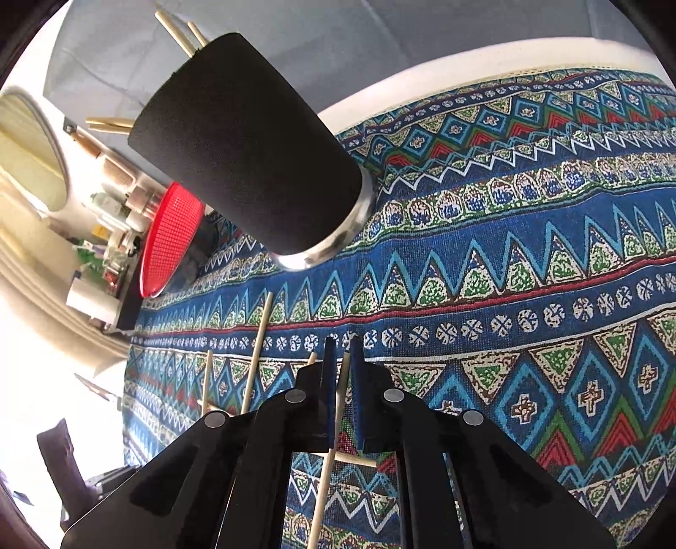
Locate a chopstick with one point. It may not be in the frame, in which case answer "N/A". column 327, row 469
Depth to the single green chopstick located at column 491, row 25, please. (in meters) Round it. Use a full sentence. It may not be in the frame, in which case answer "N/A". N/A
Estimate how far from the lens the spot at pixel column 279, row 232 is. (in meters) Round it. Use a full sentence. The distance from the camera to the spot at pixel column 279, row 232 is 0.18 m.
